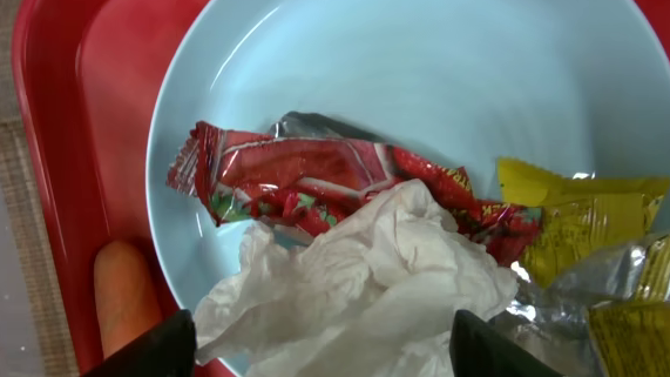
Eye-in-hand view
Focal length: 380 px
How far is the spot at pixel (484, 211) from where the picture was taken?
12.5 cm
How much distance separates the camera from the spot at pixel (228, 78)?
14.1 cm
Could you tell me how far apart the spot at pixel (228, 78) and the spot at pixel (146, 105) really are?
3.7 cm
Estimate depth: the spot at pixel (621, 358).
11.8 cm
Guess how far the spot at pixel (303, 183) is from the lens.
12.5 cm
